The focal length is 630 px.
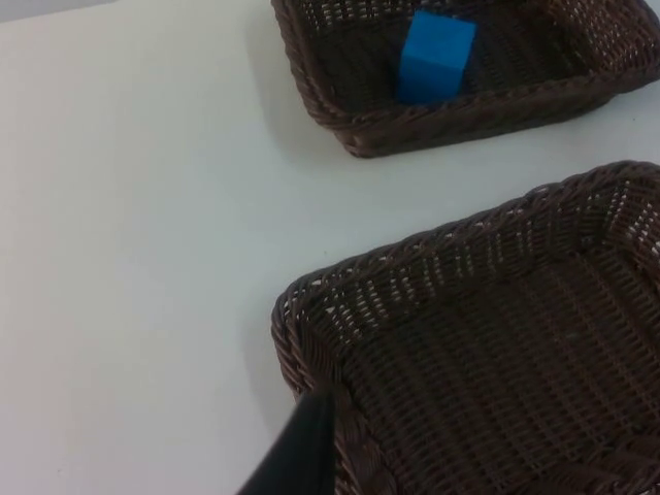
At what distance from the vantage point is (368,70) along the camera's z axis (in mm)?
550

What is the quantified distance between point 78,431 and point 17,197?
201mm

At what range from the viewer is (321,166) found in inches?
20.26

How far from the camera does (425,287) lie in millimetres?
427

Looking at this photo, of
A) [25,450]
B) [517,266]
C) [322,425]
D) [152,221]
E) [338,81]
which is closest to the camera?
[322,425]

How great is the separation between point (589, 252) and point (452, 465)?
0.189 metres

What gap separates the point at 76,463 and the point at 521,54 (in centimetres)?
47.6

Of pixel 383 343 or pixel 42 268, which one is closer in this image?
pixel 383 343

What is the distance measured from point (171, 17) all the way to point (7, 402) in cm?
38.2

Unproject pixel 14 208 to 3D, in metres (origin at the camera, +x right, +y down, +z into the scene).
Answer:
(-0.244, -0.039, 0.489)

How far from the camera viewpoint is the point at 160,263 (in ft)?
1.528

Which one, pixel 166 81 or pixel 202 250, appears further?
pixel 166 81

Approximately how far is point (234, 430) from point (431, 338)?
0.466ft

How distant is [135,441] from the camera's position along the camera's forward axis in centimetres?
39.9

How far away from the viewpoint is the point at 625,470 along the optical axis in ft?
1.158

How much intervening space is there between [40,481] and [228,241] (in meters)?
0.198

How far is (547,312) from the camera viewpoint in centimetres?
43.8

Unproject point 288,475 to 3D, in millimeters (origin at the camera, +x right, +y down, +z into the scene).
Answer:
(-6, 28, 81)

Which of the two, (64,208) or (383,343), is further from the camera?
(64,208)

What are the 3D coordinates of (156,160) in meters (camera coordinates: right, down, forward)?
(-0.144, -0.080, 0.516)

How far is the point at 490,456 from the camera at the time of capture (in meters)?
0.387

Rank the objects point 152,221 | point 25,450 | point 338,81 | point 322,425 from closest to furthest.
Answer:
point 322,425
point 25,450
point 152,221
point 338,81

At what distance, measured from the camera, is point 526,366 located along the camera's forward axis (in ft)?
1.370
